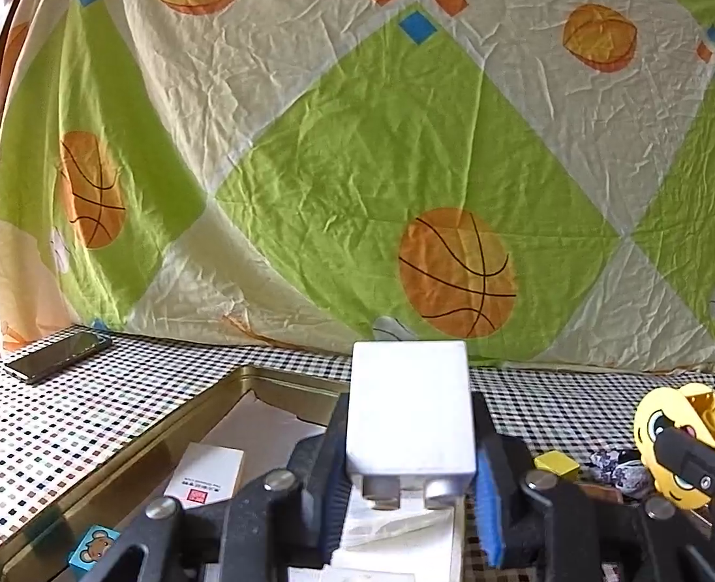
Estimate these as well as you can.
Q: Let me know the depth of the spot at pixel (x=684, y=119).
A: 419 mm
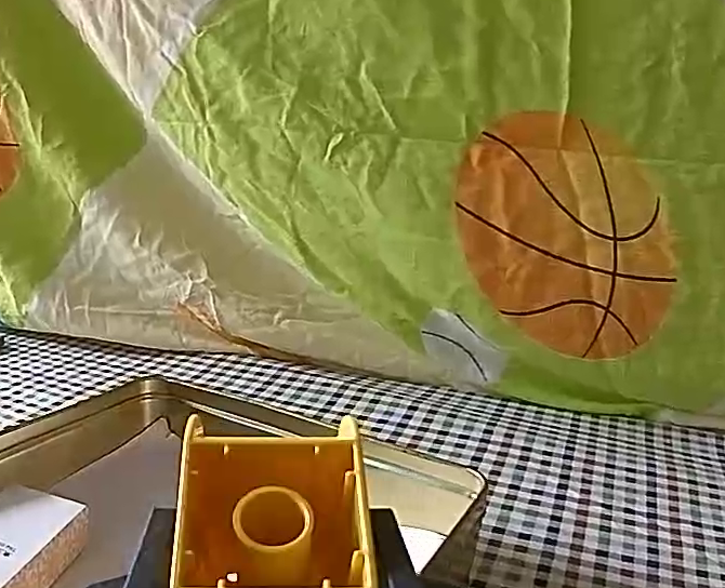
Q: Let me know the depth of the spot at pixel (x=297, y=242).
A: 484 mm
